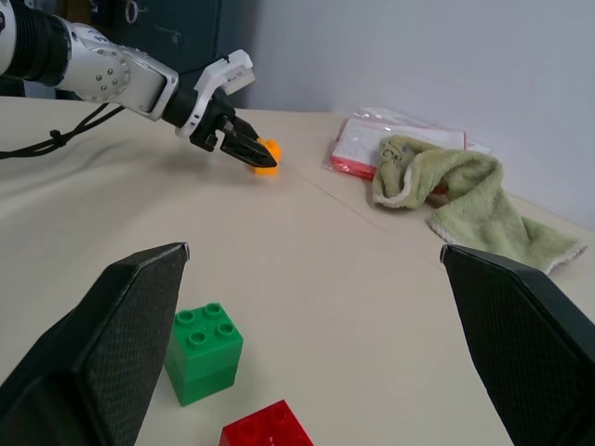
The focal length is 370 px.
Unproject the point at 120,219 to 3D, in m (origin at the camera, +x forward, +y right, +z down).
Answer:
(0.324, -0.154, -0.002)

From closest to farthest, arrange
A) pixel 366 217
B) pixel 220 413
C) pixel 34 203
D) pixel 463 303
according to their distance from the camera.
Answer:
1. pixel 463 303
2. pixel 220 413
3. pixel 34 203
4. pixel 366 217

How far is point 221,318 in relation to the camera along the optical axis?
19.9cm

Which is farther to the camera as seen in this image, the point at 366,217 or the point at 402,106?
the point at 402,106

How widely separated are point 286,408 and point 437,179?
0.404 m

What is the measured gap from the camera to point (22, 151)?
1.234ft

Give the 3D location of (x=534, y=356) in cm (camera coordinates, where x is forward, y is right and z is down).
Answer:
(6.5, 4.3, 2.4)

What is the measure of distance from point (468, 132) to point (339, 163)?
0.329m

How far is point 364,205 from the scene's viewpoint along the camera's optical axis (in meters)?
0.469

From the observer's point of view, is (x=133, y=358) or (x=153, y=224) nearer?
(x=133, y=358)

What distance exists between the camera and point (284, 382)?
21.6 cm

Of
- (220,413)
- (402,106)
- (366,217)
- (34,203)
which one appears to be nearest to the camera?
(220,413)

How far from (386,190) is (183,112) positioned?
0.265m

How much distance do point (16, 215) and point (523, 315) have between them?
0.353 m

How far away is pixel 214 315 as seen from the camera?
19.5cm

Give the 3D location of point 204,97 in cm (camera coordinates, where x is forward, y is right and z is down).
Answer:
(38.4, -9.3, -13.1)

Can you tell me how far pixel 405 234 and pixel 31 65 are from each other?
38.6cm

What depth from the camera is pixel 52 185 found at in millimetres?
346

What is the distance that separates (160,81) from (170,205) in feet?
0.409

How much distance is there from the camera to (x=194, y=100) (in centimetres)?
38.1

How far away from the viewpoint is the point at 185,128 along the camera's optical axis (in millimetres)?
386

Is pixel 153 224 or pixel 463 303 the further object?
pixel 153 224

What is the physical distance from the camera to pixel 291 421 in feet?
0.505
